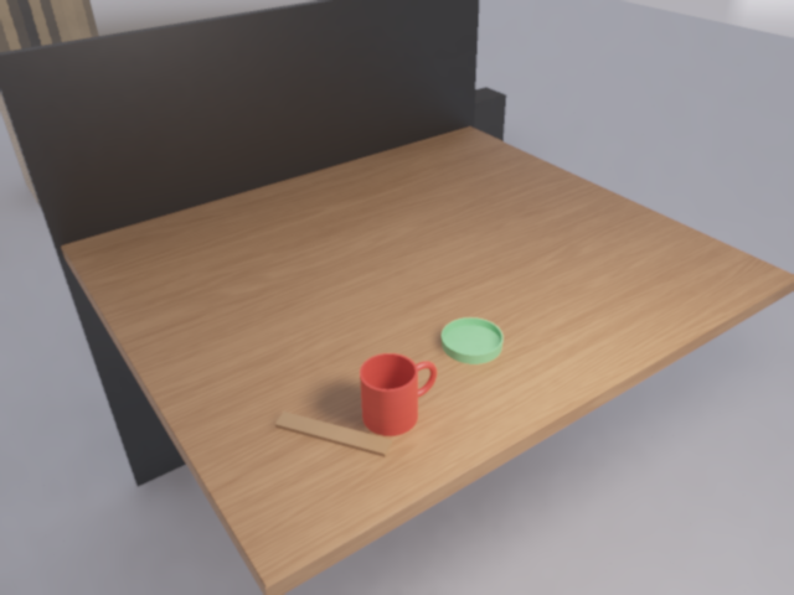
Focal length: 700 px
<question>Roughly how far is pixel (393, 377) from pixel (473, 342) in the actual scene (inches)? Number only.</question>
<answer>6.6</answer>
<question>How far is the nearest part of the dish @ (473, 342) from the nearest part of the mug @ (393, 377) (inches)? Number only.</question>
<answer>3.2</answer>
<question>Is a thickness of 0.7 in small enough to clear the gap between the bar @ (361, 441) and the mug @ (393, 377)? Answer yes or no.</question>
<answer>no</answer>
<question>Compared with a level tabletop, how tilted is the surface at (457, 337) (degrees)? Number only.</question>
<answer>0</answer>
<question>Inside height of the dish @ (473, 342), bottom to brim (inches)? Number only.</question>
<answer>0.5</answer>
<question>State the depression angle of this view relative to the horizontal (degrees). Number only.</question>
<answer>35</answer>
